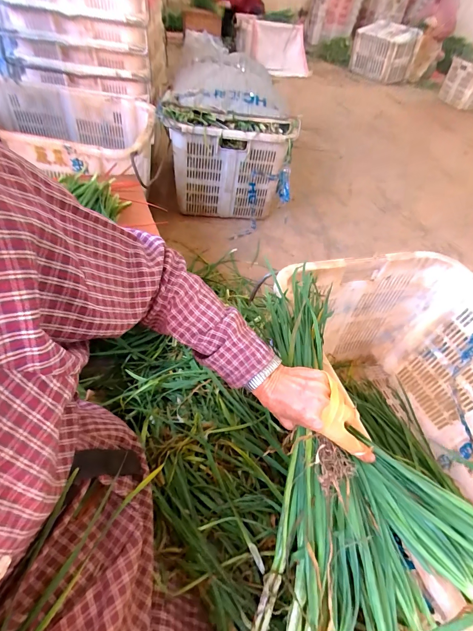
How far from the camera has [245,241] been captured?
1207 mm

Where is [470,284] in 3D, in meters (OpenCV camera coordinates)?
(0.508, -0.067, 0.671)

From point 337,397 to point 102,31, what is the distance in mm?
1311

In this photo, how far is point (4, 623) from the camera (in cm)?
25.2

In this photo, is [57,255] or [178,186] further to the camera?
[178,186]

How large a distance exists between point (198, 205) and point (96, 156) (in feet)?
1.565

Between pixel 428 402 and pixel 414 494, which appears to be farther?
pixel 428 402

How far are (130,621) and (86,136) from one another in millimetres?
1360

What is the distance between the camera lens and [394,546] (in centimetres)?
33.1

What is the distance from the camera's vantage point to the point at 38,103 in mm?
1070

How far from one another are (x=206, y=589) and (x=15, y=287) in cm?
39.5

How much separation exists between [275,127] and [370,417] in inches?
38.11

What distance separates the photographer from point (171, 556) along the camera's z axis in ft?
1.300

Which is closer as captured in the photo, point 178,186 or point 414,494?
point 414,494

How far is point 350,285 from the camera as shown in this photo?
0.708m

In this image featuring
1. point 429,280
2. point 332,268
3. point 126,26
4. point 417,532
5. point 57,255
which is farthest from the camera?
point 126,26

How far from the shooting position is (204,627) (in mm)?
382

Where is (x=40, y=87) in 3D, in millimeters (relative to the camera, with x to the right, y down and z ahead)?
(-684, -795, 1076)

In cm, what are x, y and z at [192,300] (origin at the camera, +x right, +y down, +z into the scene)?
(-5.6, -1.9, 39.6)

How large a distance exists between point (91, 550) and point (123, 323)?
0.740ft

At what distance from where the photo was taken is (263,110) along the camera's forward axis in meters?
1.029

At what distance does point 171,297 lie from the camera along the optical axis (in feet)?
1.295

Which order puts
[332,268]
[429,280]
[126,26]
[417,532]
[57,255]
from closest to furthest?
[57,255] < [417,532] < [332,268] < [429,280] < [126,26]
